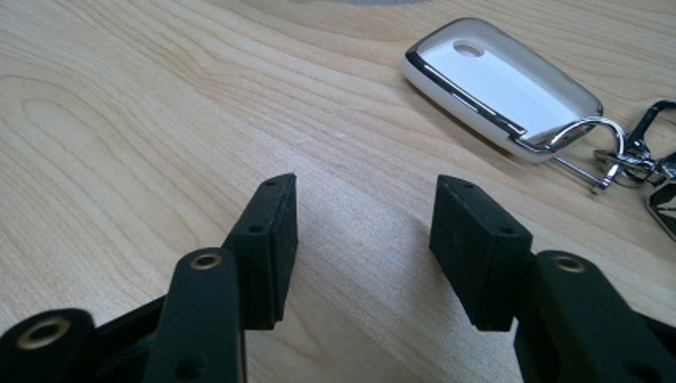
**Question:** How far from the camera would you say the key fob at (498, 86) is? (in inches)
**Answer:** 5.0 inches

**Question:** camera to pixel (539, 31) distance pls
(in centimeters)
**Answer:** 16.2 centimeters

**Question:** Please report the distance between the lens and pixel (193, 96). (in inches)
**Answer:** 5.5 inches

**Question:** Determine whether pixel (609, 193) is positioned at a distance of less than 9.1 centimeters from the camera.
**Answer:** no

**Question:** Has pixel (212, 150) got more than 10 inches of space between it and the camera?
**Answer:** no

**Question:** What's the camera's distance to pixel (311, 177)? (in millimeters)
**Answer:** 121 millimeters

